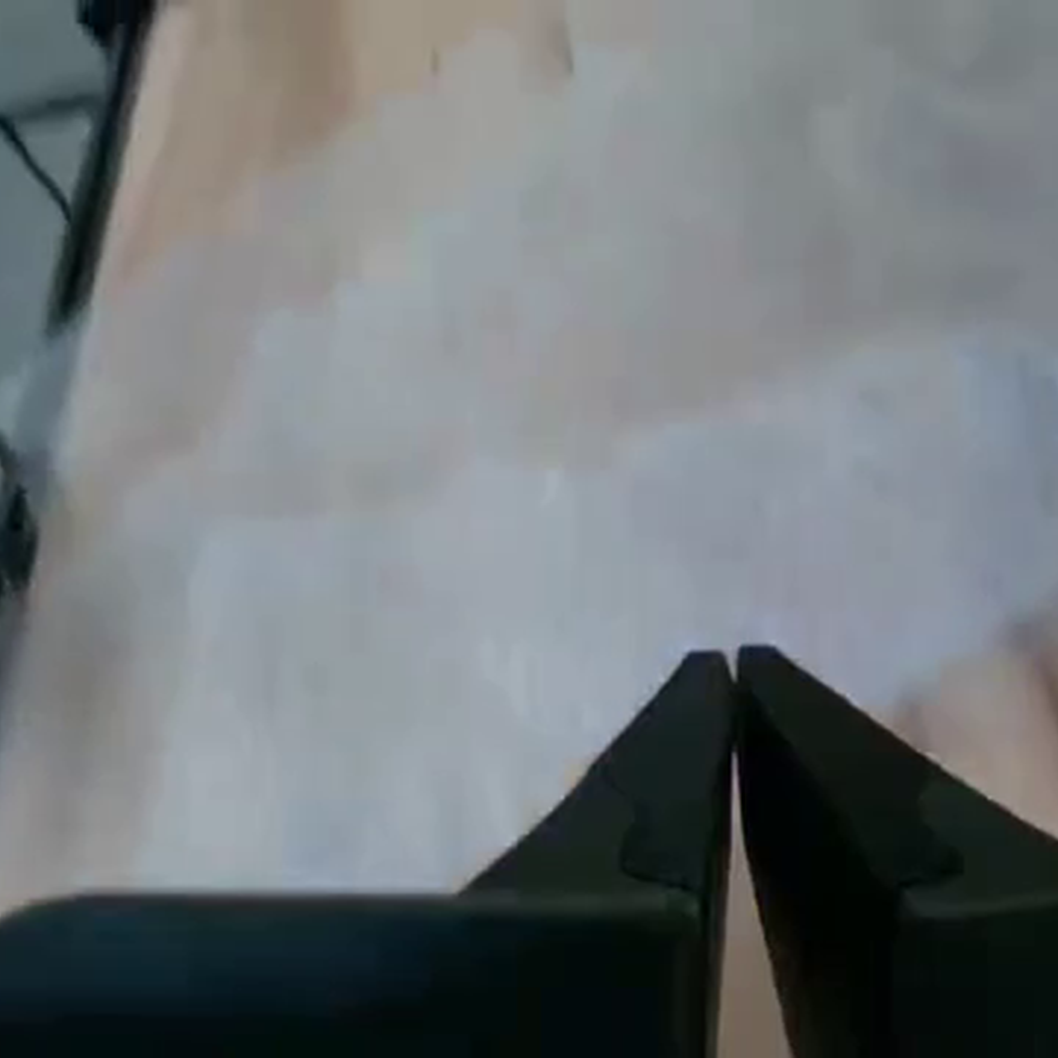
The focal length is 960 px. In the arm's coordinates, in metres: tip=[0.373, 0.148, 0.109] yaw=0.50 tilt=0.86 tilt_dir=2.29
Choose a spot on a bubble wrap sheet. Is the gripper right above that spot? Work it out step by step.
Bubble wrap sheet: pixel (889, 289)
Where the gripper would land: (839, 858)
Offset right in the picture ≈ 0.028 m
Offset up in the picture ≈ 0.162 m
Picture right, in the arm's axes = (cos(yaw), sin(yaw)) = (cos(0.50), sin(0.50)) = (0.878, 0.479)
Picture up, in the arm's axes = (-sin(yaw), cos(yaw)) = (-0.479, 0.878)
Move = offset right × picture right + offset up × picture up = 0.028 × (0.878, 0.479) + 0.162 × (-0.479, 0.878) = (-0.053, 0.156) m
New position = tip + move = (0.373, 0.148) + (-0.053, 0.156) = (0.320, 0.304) m
Length of the move = √((-0.053)² + 0.156²) = 0.165 m
Lined up (within 0.02 m)? 0.165 ≥ 0.02, so no
